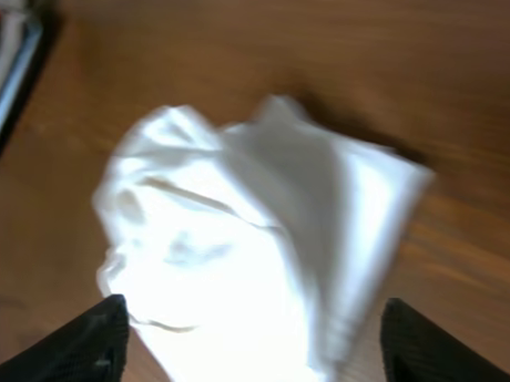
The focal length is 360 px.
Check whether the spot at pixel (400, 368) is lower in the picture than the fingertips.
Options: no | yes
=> yes
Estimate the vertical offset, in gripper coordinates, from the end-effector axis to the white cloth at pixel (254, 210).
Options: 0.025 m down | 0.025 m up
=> 0.025 m down
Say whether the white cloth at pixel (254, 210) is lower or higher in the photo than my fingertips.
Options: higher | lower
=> higher
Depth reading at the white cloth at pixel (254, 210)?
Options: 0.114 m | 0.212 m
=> 0.212 m
